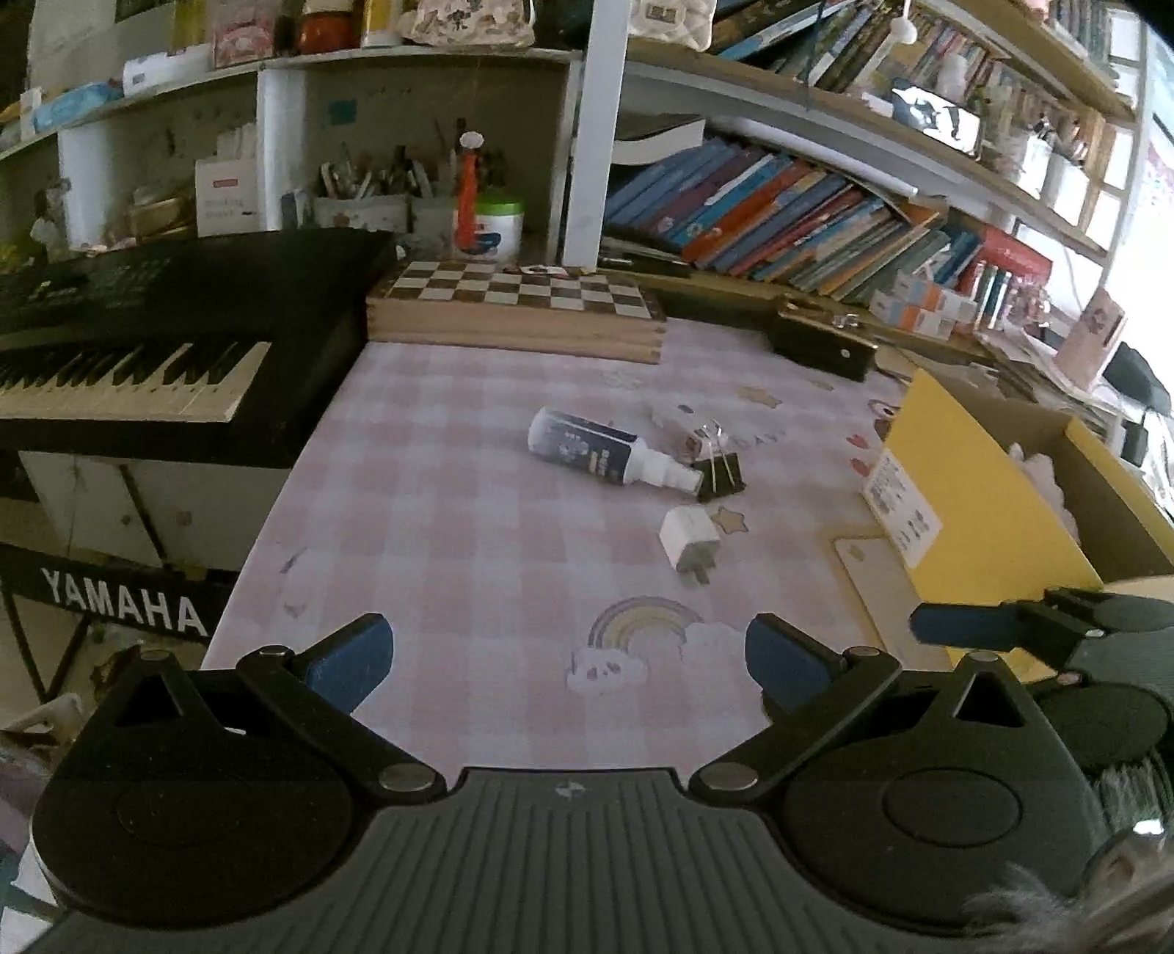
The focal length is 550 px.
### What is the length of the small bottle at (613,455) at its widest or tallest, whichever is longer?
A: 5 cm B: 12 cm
B

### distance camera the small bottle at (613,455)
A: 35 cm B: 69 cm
A

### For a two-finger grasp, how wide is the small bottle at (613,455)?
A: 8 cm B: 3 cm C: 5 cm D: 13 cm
B

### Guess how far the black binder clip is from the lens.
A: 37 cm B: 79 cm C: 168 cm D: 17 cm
A

